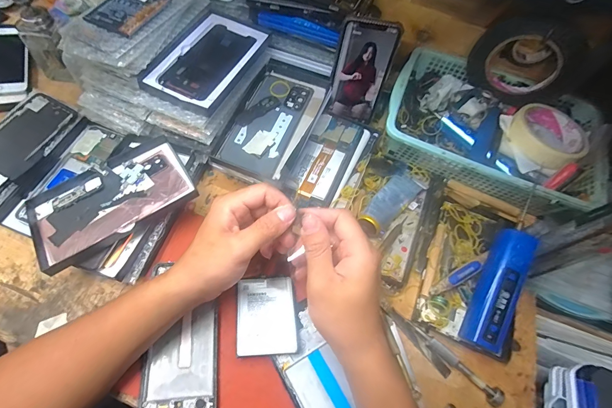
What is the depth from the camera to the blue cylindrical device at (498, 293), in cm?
35.7
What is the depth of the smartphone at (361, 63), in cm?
45.6
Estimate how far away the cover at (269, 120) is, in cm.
42.6
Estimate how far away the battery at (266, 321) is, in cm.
35.3
